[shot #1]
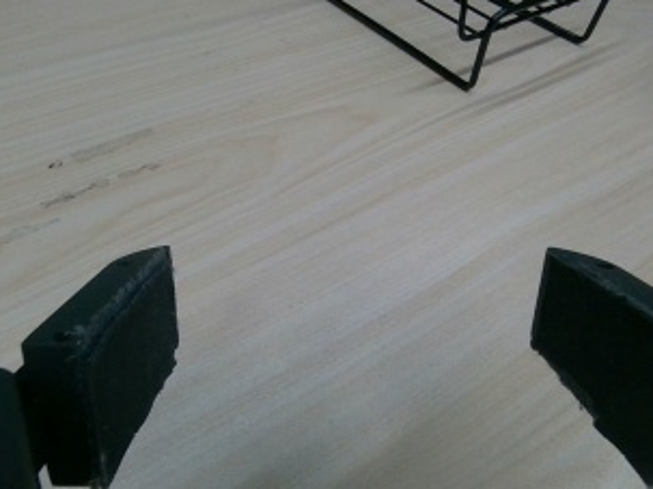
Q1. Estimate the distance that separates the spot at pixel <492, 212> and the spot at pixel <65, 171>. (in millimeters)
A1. The spot at pixel <492, 212> and the spot at pixel <65, 171> sit about 196 millimeters from each other.

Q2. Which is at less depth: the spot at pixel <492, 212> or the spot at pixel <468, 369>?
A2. Of the two, the spot at pixel <492, 212> and the spot at pixel <468, 369>, the one nearest the camera is the spot at pixel <468, 369>.

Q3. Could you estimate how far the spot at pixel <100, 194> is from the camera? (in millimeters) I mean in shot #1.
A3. By my estimate, the spot at pixel <100, 194> is 204 millimeters from the camera.

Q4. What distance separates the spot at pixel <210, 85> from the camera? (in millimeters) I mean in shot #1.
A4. The z-distance from the camera to the spot at pixel <210, 85> is 261 millimeters.

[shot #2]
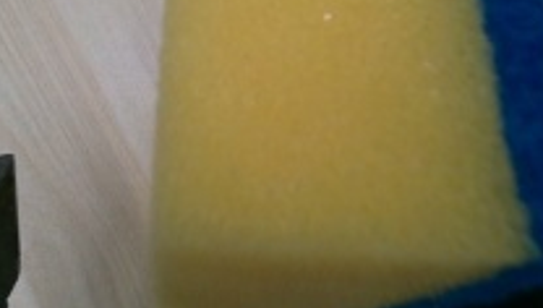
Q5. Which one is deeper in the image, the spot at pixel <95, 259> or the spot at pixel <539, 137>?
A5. Measured from the camera, the farther of the spot at pixel <539, 137> and the spot at pixel <95, 259> is the spot at pixel <95, 259>.

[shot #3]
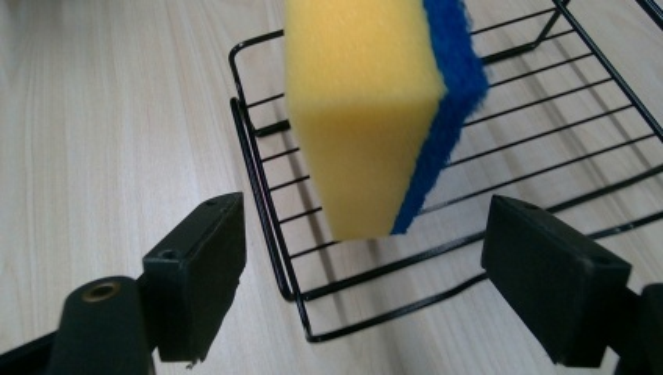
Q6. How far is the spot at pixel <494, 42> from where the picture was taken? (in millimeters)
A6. The distance between the lens and the spot at pixel <494, 42> is 227 millimeters.

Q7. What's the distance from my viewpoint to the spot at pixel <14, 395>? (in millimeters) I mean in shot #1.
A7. The camera sees the spot at pixel <14, 395> at a depth of 60 millimeters.

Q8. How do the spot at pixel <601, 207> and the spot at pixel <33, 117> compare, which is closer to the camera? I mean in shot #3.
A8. Depth-wise, of the spot at pixel <601, 207> and the spot at pixel <33, 117>, the nearer is the spot at pixel <601, 207>.

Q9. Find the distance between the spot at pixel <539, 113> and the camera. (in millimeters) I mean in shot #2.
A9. The spot at pixel <539, 113> is at a depth of 56 millimeters.

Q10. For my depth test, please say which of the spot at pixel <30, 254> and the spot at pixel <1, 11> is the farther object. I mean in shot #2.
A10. Of the spot at pixel <30, 254> and the spot at pixel <1, 11>, the camera is farther from the spot at pixel <1, 11>.

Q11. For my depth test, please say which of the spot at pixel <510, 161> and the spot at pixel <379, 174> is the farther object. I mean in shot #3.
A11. Of the pair the spot at pixel <510, 161> and the spot at pixel <379, 174>, the one farther out is the spot at pixel <510, 161>.

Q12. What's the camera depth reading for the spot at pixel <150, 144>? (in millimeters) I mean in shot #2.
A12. The photo places the spot at pixel <150, 144> at a depth of 156 millimeters.

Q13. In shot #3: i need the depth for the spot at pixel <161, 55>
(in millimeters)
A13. Measured from the camera, the spot at pixel <161, 55> is 248 millimeters away.

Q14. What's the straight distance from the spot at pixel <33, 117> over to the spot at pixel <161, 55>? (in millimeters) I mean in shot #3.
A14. The actual distance between the spot at pixel <33, 117> and the spot at pixel <161, 55> is close to 98 millimeters.

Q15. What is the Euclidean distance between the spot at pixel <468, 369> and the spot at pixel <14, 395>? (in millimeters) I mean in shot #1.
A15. Measured in 3D, the distance from the spot at pixel <468, 369> to the spot at pixel <14, 395> is 137 millimeters.

